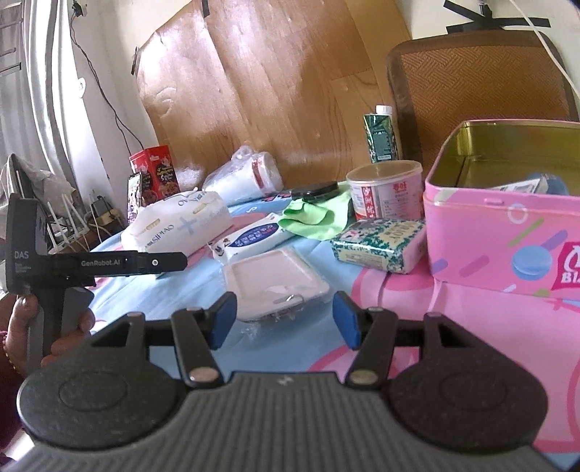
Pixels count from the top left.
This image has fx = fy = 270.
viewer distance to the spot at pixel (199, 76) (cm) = 58
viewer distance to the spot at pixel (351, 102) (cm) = 46
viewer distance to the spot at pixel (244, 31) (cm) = 46
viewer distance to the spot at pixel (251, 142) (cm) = 61
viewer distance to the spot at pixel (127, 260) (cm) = 19
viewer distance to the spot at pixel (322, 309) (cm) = 18
